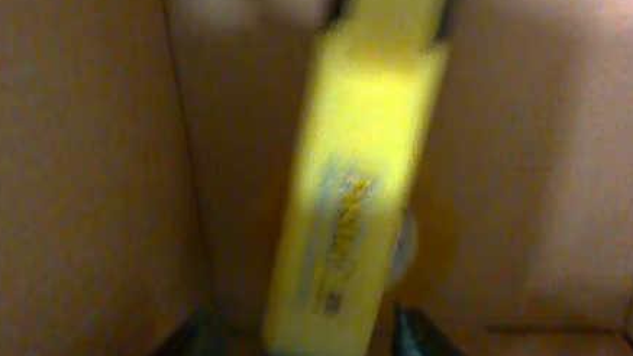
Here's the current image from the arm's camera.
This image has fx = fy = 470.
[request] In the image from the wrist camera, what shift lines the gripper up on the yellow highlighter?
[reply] right 0.01 metres and up 0.05 metres
